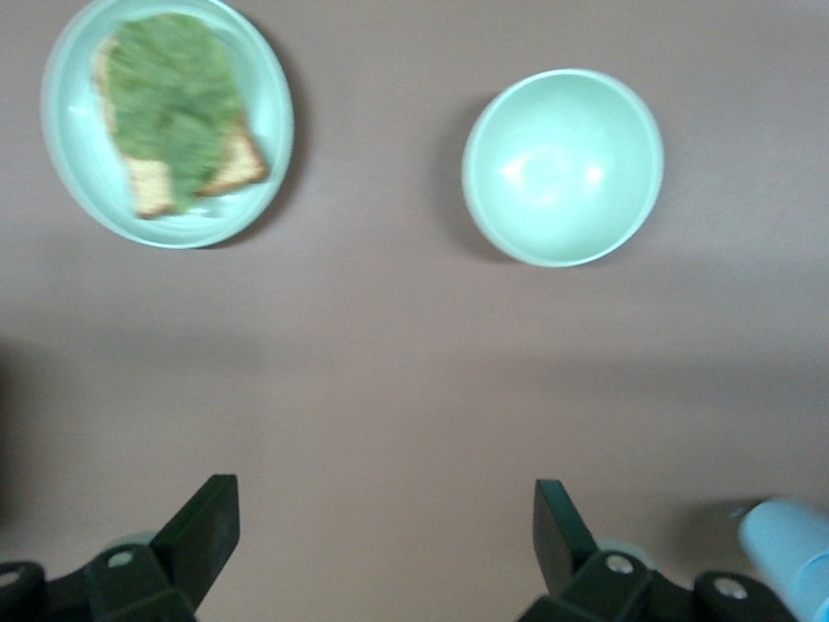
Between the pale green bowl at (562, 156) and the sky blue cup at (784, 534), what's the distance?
350 millimetres

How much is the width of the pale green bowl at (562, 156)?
138 millimetres

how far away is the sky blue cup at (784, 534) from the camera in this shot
398 millimetres

